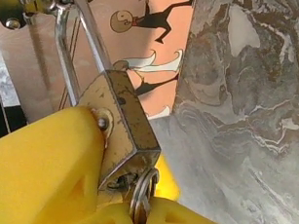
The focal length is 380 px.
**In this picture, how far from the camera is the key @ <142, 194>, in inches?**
approximately 3.6 in

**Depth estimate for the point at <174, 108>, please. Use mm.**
approximately 233 mm

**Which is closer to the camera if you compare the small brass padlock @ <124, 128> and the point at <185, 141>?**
the small brass padlock @ <124, 128>

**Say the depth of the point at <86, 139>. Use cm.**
approximately 9.4 cm

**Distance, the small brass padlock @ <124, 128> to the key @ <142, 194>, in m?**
approximately 0.016 m

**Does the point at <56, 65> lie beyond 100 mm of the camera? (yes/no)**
yes

